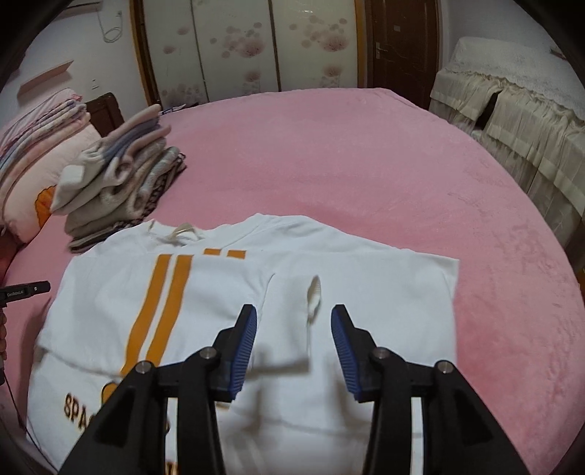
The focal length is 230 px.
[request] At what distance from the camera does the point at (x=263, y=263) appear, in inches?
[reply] 9 inches.
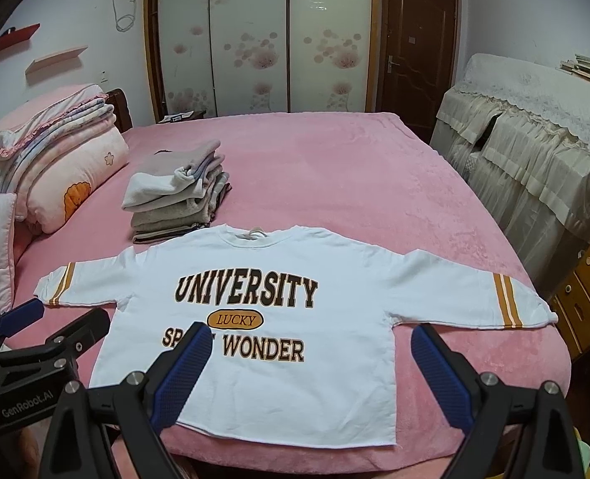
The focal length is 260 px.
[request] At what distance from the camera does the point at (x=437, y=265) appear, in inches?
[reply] 19 inches.
